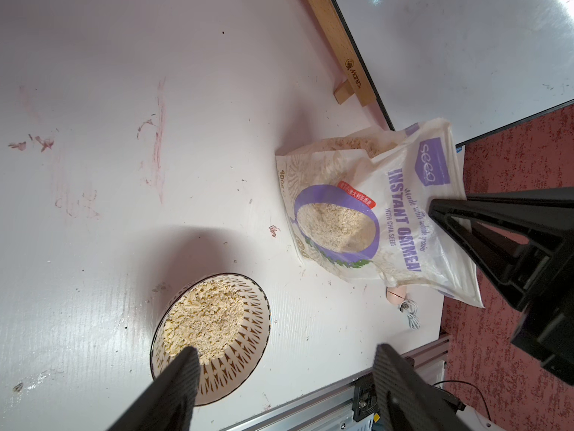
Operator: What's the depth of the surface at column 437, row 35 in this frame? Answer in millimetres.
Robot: 290 millimetres
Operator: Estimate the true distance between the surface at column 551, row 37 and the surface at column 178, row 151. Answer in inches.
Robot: 16.3 inches
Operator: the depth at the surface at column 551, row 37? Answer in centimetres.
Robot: 27.1 centimetres
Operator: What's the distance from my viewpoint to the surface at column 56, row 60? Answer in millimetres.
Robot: 197 millimetres
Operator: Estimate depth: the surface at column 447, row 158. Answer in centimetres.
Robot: 18.8 centimetres
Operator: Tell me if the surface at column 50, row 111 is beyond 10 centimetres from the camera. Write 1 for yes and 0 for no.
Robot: 1
